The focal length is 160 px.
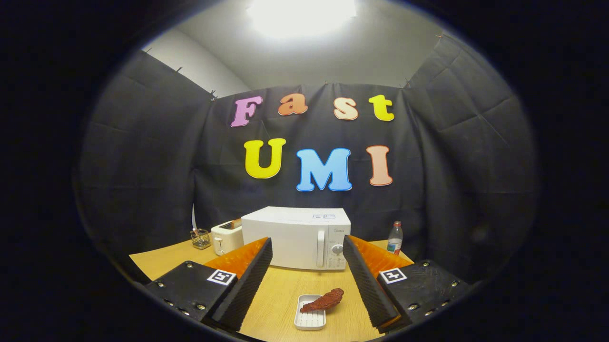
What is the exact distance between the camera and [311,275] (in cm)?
45.5

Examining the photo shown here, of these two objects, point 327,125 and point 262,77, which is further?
point 262,77

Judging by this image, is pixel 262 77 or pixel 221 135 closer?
pixel 221 135

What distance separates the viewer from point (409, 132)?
90.8 centimetres

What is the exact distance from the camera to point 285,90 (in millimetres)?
1111

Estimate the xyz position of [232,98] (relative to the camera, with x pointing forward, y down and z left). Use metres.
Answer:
(1.129, -0.833, 0.703)

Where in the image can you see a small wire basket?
[201,239]

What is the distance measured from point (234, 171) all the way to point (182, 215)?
583 millimetres

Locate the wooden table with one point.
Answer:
(286, 294)

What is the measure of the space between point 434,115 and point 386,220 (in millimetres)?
859

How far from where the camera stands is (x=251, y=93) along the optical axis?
1128mm

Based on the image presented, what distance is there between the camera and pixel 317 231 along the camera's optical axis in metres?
0.477

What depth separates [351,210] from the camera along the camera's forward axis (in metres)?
0.901

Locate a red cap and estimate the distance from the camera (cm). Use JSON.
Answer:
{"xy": [397, 223], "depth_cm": 50.4}

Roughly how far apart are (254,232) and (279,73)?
8.936ft

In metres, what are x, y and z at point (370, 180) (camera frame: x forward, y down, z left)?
(0.920, 0.025, -0.381)

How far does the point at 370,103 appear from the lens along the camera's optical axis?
1.019 m

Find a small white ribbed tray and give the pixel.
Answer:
[310, 315]

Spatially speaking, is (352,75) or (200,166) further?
(352,75)

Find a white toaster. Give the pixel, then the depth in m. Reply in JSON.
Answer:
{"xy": [226, 237], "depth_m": 0.523}

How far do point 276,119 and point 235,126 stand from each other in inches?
13.67

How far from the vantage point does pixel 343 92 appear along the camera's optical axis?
106.0 cm

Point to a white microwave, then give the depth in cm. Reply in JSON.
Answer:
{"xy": [295, 237], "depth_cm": 48.7}
